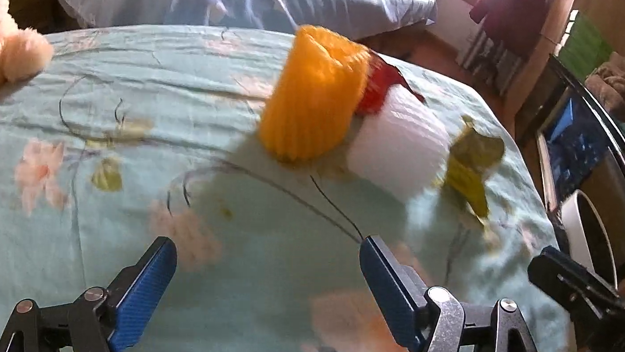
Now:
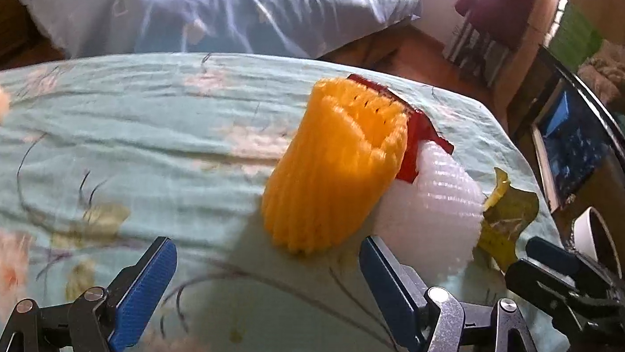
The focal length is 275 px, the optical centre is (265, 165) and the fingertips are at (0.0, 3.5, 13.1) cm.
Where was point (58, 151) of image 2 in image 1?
[97, 87]
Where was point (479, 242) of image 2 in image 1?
[449, 178]
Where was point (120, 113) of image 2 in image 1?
[151, 63]
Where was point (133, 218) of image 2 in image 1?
[157, 128]
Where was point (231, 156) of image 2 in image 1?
[239, 94]
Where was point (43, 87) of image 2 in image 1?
[83, 45]
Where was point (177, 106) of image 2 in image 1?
[199, 61]
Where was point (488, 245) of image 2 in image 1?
[459, 184]
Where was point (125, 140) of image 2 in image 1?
[155, 80]
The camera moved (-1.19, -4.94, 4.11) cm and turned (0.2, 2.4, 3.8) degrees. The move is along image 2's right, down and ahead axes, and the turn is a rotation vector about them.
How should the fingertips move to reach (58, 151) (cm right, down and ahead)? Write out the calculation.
Match in image 1: (97, 87)
Lens distortion: too large to triangulate
Depth ≈ 16.0 cm
Right of the camera ≈ -15.2 cm
Down from the camera ≈ -1.0 cm
From the fingertips = (right, down, depth) - fingertips = (-15.2, -1.0, 16.0) - (0.0, 3.5, 13.1) = (-15.2, -4.5, 2.9) cm
Between the fingers? no
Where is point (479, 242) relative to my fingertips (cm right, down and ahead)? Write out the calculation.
Match in image 1: (449, 178)
Lens distortion: too large to triangulate
Depth ≈ 14.6 cm
Right of the camera ≈ 15.3 cm
Down from the camera ≈ 5.4 cm
From the fingertips = (right, down, depth) - fingertips = (15.3, 5.4, 14.6) - (0.0, 3.5, 13.1) = (15.3, 1.9, 1.5) cm
Between the fingers? no
